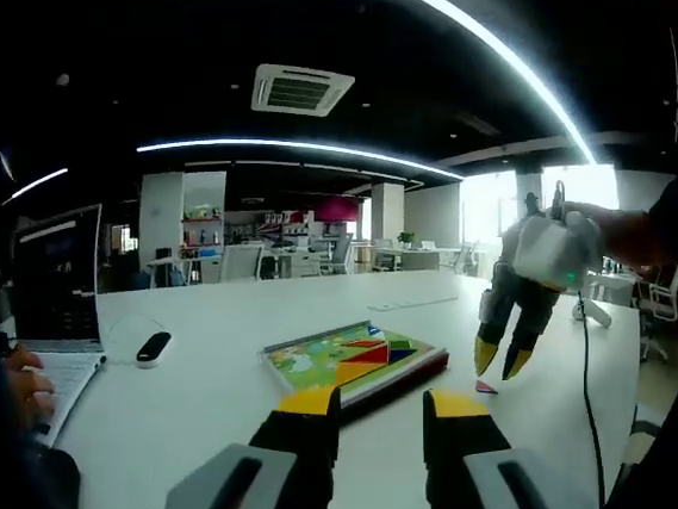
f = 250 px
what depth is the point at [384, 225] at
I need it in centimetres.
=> 573.5 centimetres
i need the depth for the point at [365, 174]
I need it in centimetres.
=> 551.9 centimetres
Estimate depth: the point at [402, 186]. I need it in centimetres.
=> 600.2 centimetres
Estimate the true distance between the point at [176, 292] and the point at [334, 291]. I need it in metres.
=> 0.627 metres
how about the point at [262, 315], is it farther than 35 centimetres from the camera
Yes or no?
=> yes
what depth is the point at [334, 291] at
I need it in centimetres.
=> 85.7 centimetres
